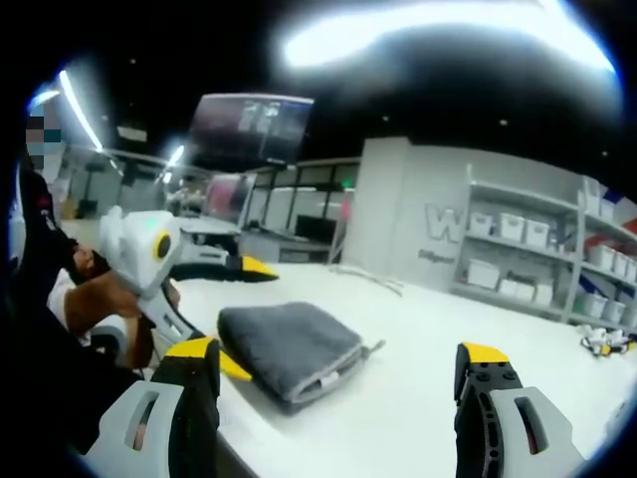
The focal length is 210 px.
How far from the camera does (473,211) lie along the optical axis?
227.6cm

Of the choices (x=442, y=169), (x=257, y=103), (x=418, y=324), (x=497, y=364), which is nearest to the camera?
(x=497, y=364)

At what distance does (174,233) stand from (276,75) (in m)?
3.03

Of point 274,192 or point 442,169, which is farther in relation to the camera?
point 274,192

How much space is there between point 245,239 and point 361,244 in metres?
1.59

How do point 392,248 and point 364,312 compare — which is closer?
point 364,312

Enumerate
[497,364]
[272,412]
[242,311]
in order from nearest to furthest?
[497,364] < [272,412] < [242,311]

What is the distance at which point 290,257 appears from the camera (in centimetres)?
260.0

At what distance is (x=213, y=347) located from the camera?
96 millimetres

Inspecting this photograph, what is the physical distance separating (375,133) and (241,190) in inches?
113.53

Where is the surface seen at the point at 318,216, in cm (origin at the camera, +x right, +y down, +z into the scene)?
(-27.8, -61.6, 412.9)

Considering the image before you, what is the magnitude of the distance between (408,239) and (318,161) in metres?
2.51

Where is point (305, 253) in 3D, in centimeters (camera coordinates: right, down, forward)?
(-36.1, 7.2, 281.0)

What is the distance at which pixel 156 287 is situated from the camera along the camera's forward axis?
155mm

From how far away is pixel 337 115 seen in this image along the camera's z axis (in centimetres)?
289.7

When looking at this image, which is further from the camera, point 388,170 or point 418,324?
point 388,170

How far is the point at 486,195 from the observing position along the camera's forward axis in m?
2.01

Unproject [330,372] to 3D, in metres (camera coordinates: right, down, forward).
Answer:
(-0.002, 0.148, 0.220)

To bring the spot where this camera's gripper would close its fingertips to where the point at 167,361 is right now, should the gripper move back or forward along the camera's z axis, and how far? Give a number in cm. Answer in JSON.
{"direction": "back", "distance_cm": 6.3}

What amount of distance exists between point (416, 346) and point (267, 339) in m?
0.34

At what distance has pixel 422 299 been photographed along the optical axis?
84.8cm

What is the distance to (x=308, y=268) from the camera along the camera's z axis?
3.423 feet

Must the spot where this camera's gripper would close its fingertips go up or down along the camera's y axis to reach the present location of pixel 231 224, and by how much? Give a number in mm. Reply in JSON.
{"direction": "up", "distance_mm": 153}

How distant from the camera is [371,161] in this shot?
9.763 feet

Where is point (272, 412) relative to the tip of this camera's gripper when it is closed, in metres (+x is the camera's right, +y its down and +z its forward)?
(-0.078, 0.128, 0.049)

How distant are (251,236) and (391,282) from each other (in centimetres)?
193.3

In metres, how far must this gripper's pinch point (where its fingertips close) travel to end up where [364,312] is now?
0.48
